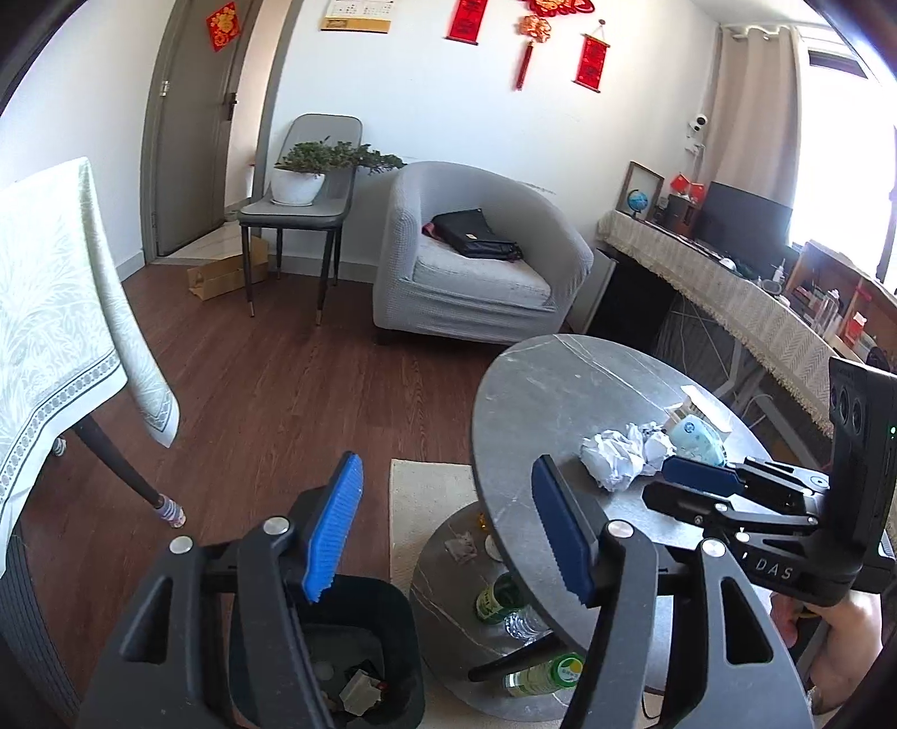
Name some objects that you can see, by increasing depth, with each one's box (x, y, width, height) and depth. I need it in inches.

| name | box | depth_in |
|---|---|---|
| crumpled white paper | [580, 422, 95, 69] | 9.2 |
| cardboard box | [663, 385, 69, 56] | 11.4 |
| green plastic bottle | [474, 572, 52, 53] | 16.0 |
| black trash bin | [229, 575, 195, 154] | 19.1 |
| potted green plant | [271, 138, 133, 68] | 41.1 |
| gray chair | [373, 162, 220, 181] | 42.1 |
| gray chair | [237, 114, 125, 210] | 44.1 |
| black leather bag | [432, 209, 91, 52] | 49.5 |
| cardboard box | [187, 237, 82, 64] | 50.3 |
| small blue globe | [627, 190, 22, 23] | 55.3 |

